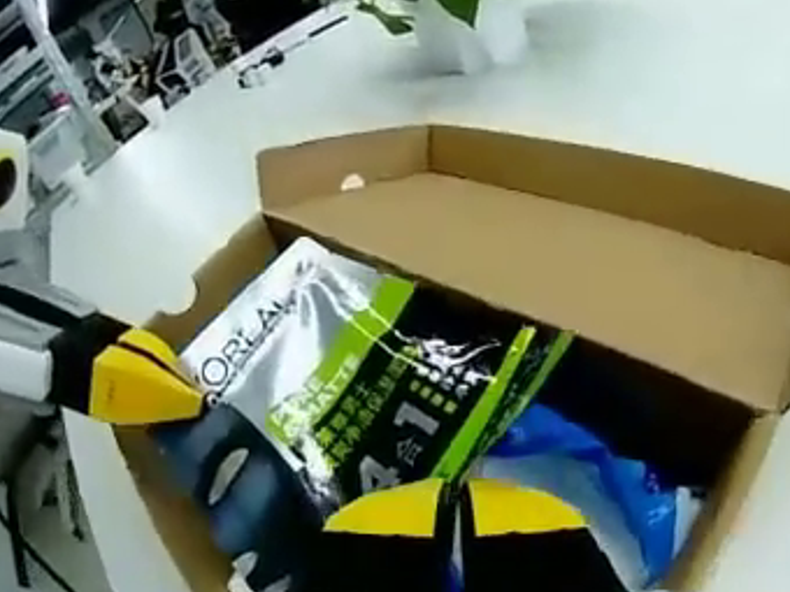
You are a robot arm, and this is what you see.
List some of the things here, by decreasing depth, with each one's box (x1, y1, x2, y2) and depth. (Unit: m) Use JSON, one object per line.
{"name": "silver face mask packet", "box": [153, 239, 572, 592], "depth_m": 0.172}
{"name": "blue plastic package", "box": [479, 404, 697, 587], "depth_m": 0.135}

